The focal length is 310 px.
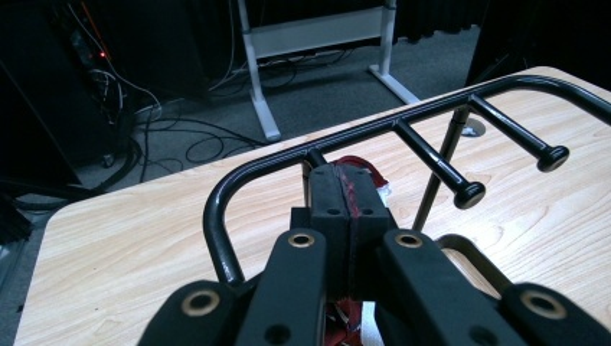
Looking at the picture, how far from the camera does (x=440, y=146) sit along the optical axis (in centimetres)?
41.3

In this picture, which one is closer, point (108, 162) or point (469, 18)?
point (108, 162)

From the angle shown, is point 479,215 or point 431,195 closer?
point 431,195

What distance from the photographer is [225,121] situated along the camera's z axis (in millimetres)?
1567

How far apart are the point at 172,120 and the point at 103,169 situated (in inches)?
16.06

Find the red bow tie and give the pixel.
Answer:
(376, 176)

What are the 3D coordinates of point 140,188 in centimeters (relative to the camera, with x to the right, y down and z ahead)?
(-20.8, 1.8, 39.2)

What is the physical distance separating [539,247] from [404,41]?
6.880 ft

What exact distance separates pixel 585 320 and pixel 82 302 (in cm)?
36.2

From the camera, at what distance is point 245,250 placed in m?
0.321

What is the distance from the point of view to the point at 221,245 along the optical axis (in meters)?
0.087

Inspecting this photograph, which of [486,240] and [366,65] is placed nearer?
[486,240]

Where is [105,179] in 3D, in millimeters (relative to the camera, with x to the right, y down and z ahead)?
(-837, 25, 1301)

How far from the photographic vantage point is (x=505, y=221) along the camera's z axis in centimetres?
32.5

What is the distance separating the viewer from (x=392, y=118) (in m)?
0.145

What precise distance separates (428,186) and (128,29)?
1.622 metres

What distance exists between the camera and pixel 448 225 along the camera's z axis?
1.068 ft

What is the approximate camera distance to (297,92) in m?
1.713
